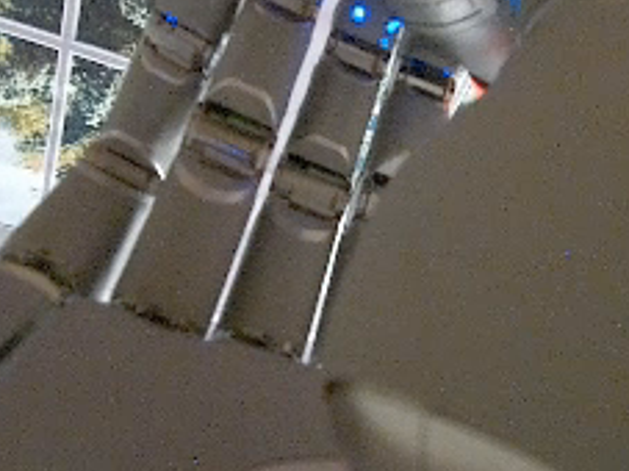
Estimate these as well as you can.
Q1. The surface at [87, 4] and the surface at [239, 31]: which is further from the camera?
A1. The surface at [87, 4] lies farther out.

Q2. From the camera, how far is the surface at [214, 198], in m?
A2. I'd say 0.111m.

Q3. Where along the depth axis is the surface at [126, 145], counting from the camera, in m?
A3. I'd estimate 0.112m.

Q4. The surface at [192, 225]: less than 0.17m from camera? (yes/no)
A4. yes

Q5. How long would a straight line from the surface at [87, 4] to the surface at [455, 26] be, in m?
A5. That's roughly 0.448m.

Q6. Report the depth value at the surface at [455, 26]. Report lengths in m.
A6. It's 0.103m away.

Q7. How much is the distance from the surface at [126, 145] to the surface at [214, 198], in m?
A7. I'd say 0.019m.

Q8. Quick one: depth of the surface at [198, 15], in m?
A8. That's 0.117m.

